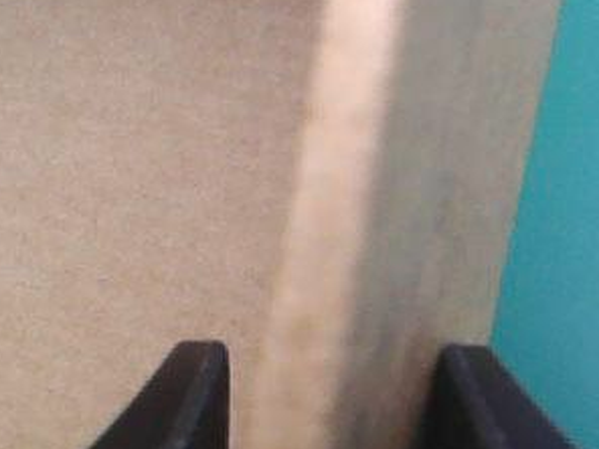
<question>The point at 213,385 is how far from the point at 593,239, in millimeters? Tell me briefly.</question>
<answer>Measured point to point, the point at 593,239 and the point at 213,385 are 308 millimeters apart.</answer>
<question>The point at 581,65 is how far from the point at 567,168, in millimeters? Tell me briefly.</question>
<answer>Measured point to point, the point at 567,168 and the point at 581,65 are 49 millimeters apart.</answer>
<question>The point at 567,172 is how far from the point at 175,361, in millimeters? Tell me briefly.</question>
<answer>Measured point to point, the point at 175,361 and the point at 567,172 are 320 millimeters apart.</answer>
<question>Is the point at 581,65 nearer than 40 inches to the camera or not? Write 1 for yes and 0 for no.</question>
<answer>1</answer>
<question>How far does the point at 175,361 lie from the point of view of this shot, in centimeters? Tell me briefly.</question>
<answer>From the lens, the point at 175,361 is about 11.3 centimeters away.</answer>
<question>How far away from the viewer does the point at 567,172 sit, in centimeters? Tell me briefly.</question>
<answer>Seen from the camera, the point at 567,172 lies at a depth of 40.6 centimeters.</answer>
